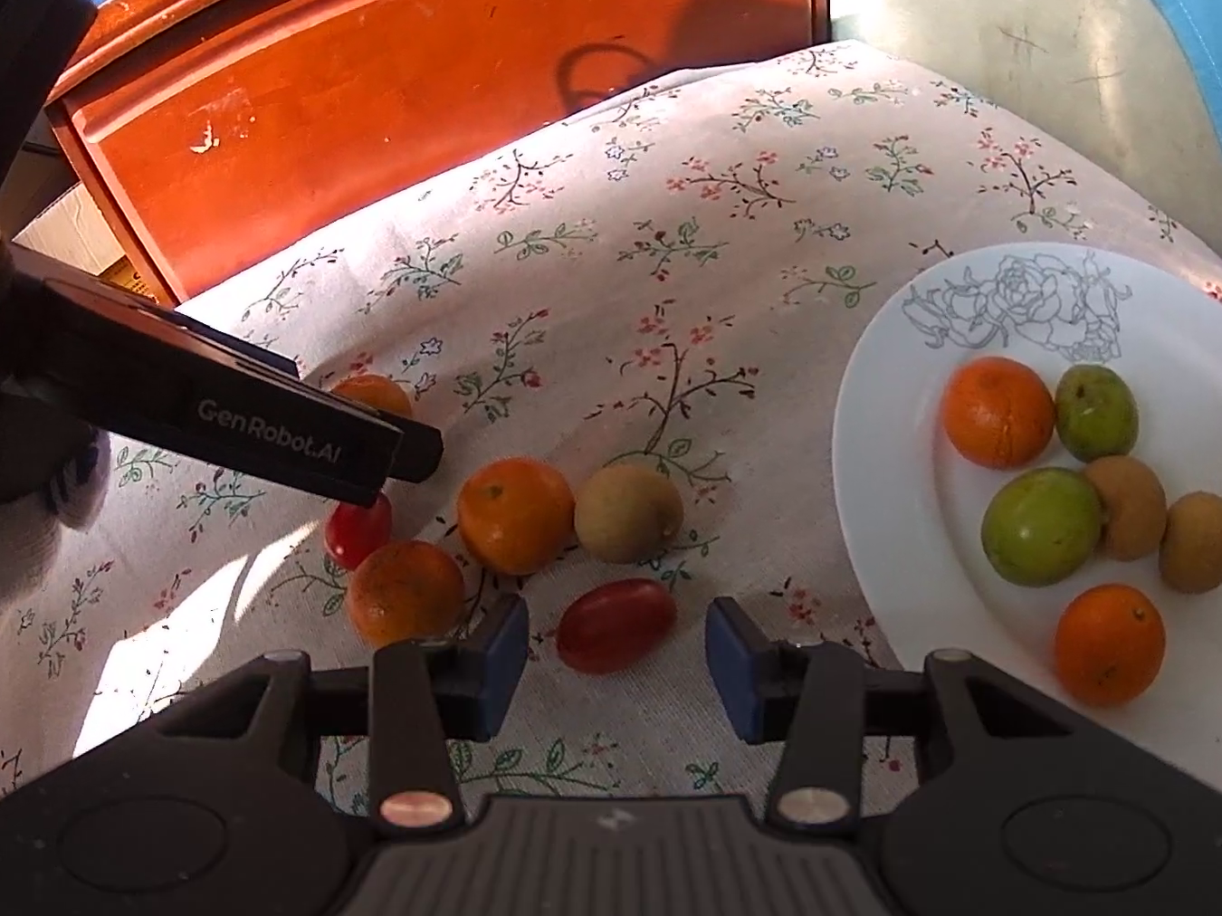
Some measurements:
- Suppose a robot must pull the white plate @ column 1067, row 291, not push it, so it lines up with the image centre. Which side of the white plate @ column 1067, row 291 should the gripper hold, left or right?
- Left
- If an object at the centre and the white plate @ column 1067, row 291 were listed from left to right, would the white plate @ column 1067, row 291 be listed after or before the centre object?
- After
